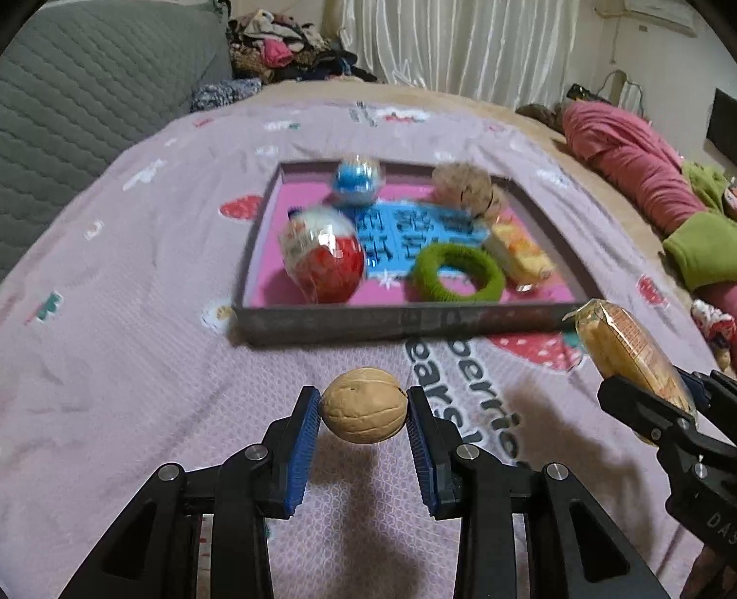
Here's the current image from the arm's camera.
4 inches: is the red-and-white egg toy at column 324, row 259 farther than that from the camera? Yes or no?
Yes.

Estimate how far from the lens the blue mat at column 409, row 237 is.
Approximately 11.0 inches.

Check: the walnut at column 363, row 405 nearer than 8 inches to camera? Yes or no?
Yes.

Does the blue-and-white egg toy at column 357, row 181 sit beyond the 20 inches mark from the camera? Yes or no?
No.

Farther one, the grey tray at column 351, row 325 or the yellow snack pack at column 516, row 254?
The yellow snack pack.

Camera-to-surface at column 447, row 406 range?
Approximately 6.7 inches.

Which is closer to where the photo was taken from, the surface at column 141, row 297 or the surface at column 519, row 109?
The surface at column 141, row 297.

